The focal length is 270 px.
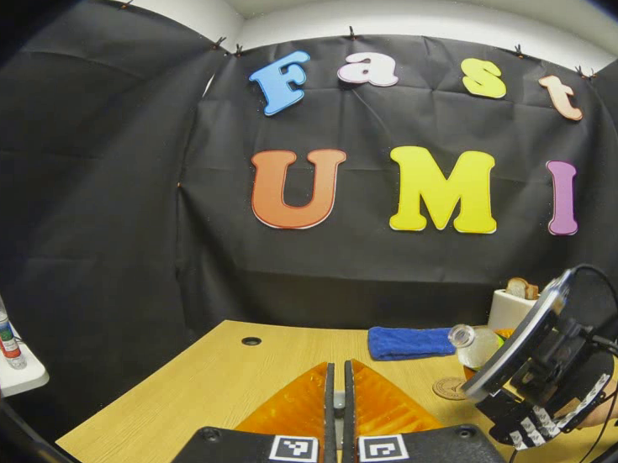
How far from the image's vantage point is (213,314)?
0.822 m

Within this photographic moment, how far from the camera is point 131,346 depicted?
24.03 inches

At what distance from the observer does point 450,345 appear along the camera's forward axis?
535 mm

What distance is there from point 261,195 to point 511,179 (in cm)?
81.4

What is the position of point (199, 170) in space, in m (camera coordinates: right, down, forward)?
(-0.388, -0.247, 0.878)

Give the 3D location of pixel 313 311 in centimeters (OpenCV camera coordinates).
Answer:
(0.9, 26.6, 75.8)

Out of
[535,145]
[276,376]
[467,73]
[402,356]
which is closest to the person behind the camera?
[276,376]

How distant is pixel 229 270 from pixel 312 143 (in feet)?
1.773

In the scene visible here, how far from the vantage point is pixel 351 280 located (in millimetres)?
733

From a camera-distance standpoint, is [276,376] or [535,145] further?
[535,145]

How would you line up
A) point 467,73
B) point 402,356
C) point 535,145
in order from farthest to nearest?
point 467,73
point 535,145
point 402,356

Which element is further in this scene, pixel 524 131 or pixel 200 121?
pixel 200 121

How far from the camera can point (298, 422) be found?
0.076 metres

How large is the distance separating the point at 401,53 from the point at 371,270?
3.250ft

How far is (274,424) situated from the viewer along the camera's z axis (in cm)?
7.4

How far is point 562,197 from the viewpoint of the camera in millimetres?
591

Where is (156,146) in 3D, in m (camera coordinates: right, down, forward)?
(-0.523, -0.336, 0.773)

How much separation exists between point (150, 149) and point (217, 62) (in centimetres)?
65.2

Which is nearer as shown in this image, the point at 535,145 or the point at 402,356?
the point at 402,356

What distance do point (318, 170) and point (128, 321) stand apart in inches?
31.14

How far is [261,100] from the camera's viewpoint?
0.934 meters

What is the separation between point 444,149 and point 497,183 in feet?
0.687

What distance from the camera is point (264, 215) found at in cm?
82.7
